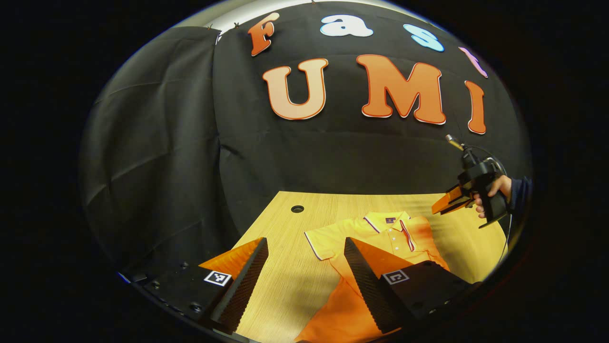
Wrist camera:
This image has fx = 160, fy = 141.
does the wooden table near (285, 276) sit closer to the lens than the orange polo shirt near (386, 232) does
Yes.
Ranking the spot at pixel (280, 254) and the spot at pixel (326, 101) by distance from the camera, which comes out farther?
The spot at pixel (326, 101).
Depth reading at the spot at pixel (279, 99)? A rough figure will do. Write numbers in words.
Sixty-one centimetres.
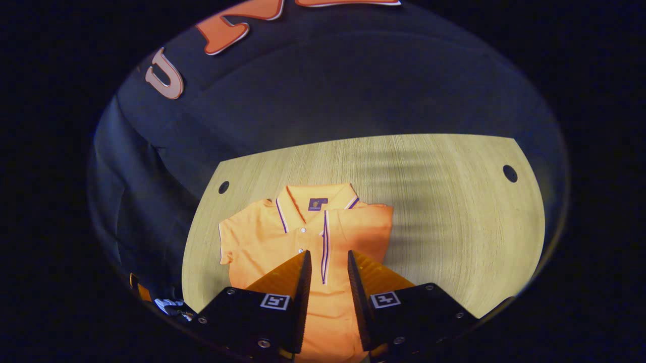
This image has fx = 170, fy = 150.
does the table near (444, 226) sit closer to the lens than the shirt near (262, 237) does
Yes.
Ranking the spot at pixel (208, 223) and the spot at pixel (331, 68) by distance from the camera, which comes out farther?
The spot at pixel (208, 223).
Depth reading at the spot at pixel (311, 248)? A rough figure will do. Write numbers in words.
Twenty-five centimetres.
